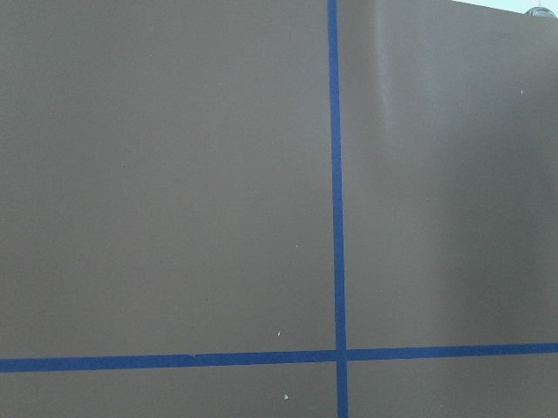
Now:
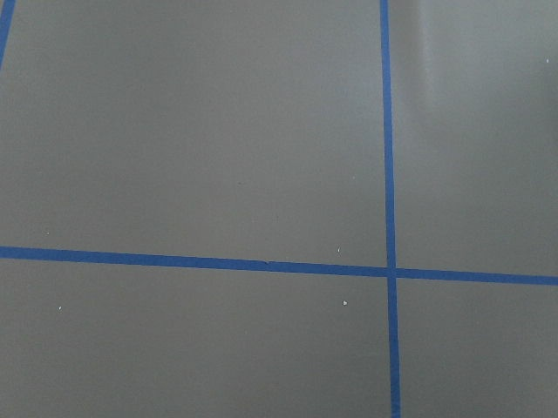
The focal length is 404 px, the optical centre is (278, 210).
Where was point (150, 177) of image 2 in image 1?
[51, 263]
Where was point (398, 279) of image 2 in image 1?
[348, 363]
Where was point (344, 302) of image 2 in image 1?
[286, 396]
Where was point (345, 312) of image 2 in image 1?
[287, 407]
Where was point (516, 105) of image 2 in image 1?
[485, 147]
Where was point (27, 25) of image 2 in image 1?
out of view
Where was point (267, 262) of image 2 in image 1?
[193, 356]
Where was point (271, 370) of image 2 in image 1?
out of view
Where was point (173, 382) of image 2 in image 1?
out of view
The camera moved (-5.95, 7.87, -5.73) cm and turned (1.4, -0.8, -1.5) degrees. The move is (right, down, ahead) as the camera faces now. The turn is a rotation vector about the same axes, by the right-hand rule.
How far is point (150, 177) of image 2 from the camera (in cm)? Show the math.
Match in image 1: (51, 263)
Lens distortion: small
With the camera's turn undone = (51, 263) rotated by (-1.4, 0.8, 1.5) degrees = (56, 267)
Disparity in x = 56 − 150 = -94 px
Pixels from centre = 56 − 278 = -222 px
Depth = (focal length × move right − pixels from centre × move ahead) ÷ disparity = (404 × (-5.95) − (-222) × (-5.73)) ÷ (-94) = (-2403.8 − 1272.06) ÷ (-94) = -3675.86 ÷ (-94) = 39.1 cm
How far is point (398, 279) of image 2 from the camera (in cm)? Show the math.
Match in image 1: (348, 363)
Lens distortion: small
With the camera's turn undone = (348, 363) rotated by (-1.4, 0.8, 1.5) degrees = (350, 377)
Disparity in y = 377 − 279 = 98 px
Pixels from centre = 377 − 210 = 167 px
Depth = (focal length × move down − pixels from centre × move ahead) ÷ disparity = (404 × 7.87 − 167 × (-5.73)) ÷ 98 = (3179.48 − (-956.91)) ÷ 98 = 4136.39 ÷ 98 = 42.2 cm
